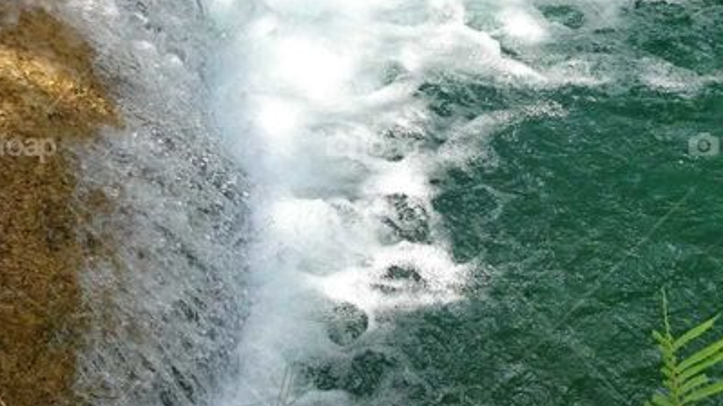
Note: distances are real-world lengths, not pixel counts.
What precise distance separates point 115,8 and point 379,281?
1719 millimetres

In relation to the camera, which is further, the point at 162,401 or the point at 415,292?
the point at 415,292

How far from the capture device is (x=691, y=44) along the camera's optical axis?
5.57m

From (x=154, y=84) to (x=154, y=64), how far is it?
0.48 ft

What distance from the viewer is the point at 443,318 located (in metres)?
4.49

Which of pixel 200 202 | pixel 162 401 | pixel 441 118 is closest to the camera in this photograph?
pixel 162 401

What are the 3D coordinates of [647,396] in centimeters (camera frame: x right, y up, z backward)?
(109, -73, -425)

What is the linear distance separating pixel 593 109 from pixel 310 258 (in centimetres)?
163

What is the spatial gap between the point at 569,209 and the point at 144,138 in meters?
1.92

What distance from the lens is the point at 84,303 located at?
3576 mm

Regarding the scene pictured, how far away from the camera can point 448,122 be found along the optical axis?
5.23 m

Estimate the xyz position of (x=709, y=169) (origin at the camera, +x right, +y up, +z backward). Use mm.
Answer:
(1610, 161, -5063)

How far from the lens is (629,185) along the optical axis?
4.99 m

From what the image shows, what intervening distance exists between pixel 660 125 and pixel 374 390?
201cm

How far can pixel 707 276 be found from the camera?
4667 mm

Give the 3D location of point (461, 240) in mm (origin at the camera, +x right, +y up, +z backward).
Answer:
(433, -156, -4774)

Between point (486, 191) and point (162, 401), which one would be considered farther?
point (486, 191)

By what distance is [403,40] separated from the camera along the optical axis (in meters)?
5.61

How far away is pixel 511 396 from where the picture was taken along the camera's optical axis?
14.0 feet

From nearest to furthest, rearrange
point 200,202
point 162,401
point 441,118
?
1. point 162,401
2. point 200,202
3. point 441,118

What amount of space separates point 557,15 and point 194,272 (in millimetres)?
2609

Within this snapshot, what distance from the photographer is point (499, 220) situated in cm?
485

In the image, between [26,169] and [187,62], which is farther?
[187,62]
